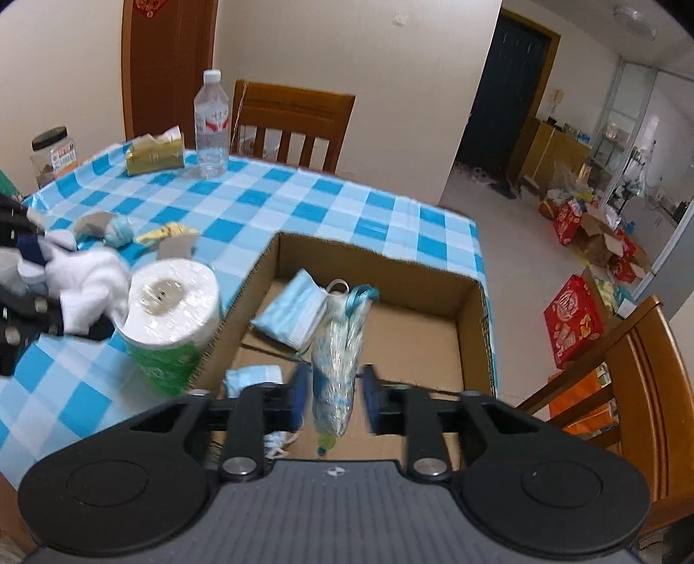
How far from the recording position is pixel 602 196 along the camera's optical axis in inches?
105.14

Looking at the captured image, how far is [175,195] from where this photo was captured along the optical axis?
547 millimetres

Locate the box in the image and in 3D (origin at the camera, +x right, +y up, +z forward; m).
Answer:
[378, 260], at (0.049, 0.044, 0.377)

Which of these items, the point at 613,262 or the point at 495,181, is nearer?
the point at 613,262

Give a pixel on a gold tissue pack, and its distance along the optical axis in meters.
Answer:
[154,152], 0.574 meters

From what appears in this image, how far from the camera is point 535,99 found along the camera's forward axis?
270.1cm

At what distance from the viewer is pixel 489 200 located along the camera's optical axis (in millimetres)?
2742

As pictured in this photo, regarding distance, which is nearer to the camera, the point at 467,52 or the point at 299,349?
the point at 299,349

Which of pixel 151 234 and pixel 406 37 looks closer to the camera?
pixel 151 234

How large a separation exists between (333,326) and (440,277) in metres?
0.271

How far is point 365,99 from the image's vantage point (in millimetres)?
1797

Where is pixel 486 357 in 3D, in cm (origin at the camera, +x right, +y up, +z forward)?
(15.2, -6.0, 29.9)

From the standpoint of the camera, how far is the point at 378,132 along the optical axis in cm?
194.8

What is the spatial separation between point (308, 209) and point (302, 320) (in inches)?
11.74

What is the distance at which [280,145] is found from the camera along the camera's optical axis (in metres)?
0.976

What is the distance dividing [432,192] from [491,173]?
5.788 feet

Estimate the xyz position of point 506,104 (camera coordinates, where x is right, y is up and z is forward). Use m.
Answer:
(2.012, 2.302, 2.926)

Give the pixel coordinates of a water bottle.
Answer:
[211, 126]

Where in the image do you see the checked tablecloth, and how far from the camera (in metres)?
[304,204], 0.580 metres

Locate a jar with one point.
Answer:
(52, 148)

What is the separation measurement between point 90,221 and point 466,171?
352.7cm

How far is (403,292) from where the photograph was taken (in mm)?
399

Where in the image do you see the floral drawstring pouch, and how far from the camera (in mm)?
[341,347], 136 mm
